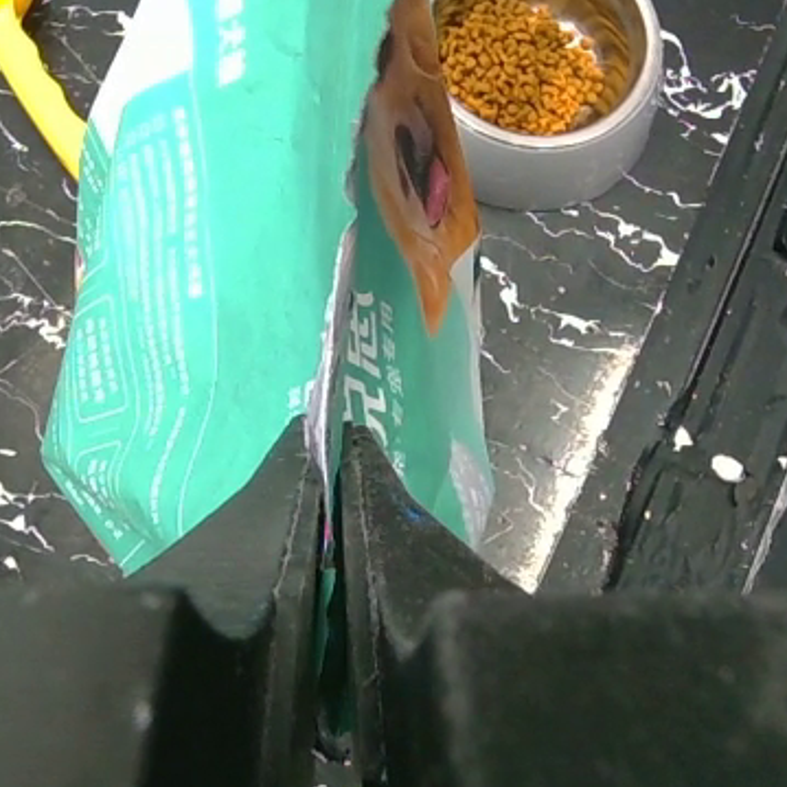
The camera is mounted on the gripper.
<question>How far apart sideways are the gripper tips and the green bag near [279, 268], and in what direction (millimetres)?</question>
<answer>The off-center distance of the green bag near [279, 268] from the gripper centerline is 11 millimetres to the left.</answer>
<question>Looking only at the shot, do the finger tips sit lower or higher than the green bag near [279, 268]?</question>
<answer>The finger tips are lower in the shot.</answer>
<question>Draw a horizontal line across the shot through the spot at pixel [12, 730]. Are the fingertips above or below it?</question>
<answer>In the shot, the fingertips are above the spot at pixel [12, 730].</answer>
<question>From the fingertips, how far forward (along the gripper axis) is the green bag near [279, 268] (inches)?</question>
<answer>To be level with the green bag near [279, 268], the gripper must still advance 1.6 inches.</answer>
